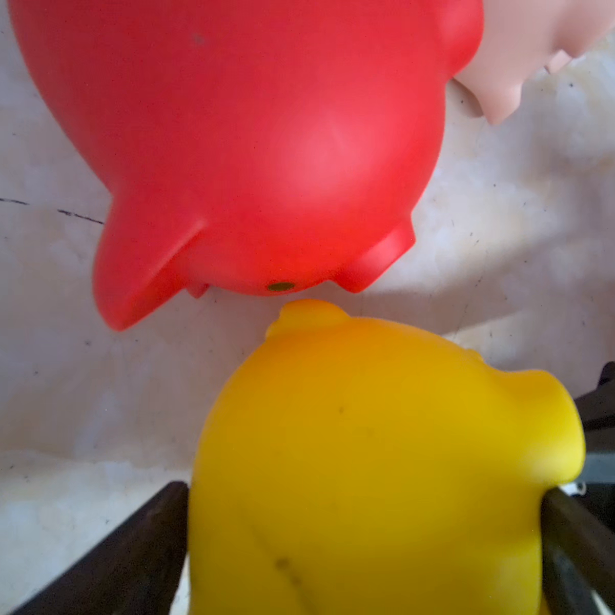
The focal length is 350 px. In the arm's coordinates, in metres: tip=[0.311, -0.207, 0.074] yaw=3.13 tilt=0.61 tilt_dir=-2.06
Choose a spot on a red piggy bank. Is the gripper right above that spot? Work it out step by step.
Red piggy bank: at (259, 144)
Spot straight below the gripper: (356, 500)
Gap right in the image ≈ -0.028 m
Gap up in the image ≈ 0.078 m
Image right, in the arm's axes = (cos(yaw), sin(yaw)) = (cos(3.13), sin(3.13)) = (-1.000, 0.012)
Image up, in the arm's axes = (-sin(yaw), cos(yaw)) = (-0.012, -1.000)
Move = gap right × image right + gap up × image up = -0.028 × (-1.000, 0.012) + 0.078 × (-0.012, -1.000) = (0.027, -0.078) m
Goal = tip + move = (0.311, -0.207) + (0.027, -0.078) = (0.338, -0.285) m
Length of the move = √(0.027² + (-0.078)²) = 0.083 m
Lined up (within 0.02 m)? 0.083 ≥ 0.02, so no
